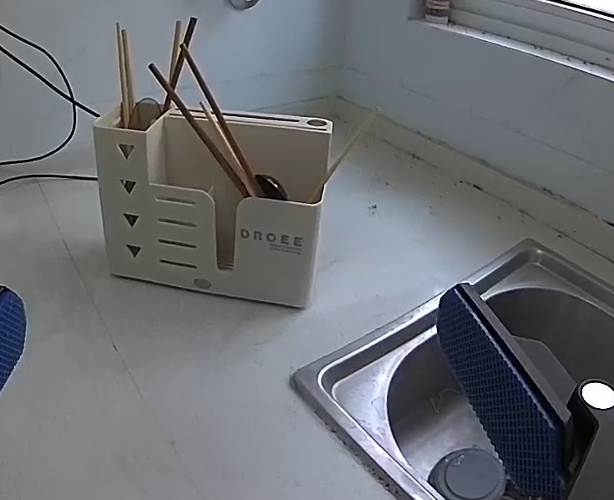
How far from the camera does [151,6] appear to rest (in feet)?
2.13

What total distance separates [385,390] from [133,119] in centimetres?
35.4

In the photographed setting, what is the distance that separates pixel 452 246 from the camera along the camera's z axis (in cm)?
61.8

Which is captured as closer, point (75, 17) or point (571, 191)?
point (75, 17)

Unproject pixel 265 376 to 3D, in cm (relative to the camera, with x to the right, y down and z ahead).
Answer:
(-3.3, 10.8, 42.9)

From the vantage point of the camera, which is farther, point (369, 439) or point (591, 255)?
point (591, 255)

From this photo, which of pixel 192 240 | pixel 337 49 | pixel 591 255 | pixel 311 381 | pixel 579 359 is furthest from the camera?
pixel 337 49

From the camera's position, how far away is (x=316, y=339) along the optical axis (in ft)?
1.55

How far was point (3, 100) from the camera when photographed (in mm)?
589

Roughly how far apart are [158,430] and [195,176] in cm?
24.0

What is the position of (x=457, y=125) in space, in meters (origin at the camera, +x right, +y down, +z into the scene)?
(0.238, -0.185, 0.762)

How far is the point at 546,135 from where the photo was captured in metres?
0.64

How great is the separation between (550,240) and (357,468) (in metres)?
0.43

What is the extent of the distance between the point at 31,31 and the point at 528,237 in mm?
718

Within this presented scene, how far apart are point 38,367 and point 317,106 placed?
0.70 meters

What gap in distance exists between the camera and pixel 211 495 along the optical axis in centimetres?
33.0

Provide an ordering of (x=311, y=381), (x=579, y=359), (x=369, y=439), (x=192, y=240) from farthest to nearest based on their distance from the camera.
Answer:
(x=579, y=359) > (x=192, y=240) > (x=311, y=381) > (x=369, y=439)

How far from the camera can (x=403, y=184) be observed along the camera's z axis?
74.6cm

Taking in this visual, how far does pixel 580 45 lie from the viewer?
2.006 feet

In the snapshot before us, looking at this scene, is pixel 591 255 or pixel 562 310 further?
pixel 591 255

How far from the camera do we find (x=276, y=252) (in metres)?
0.47

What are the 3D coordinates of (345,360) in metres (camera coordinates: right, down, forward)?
(0.035, 0.098, 0.448)

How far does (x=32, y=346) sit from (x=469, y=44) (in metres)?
0.68
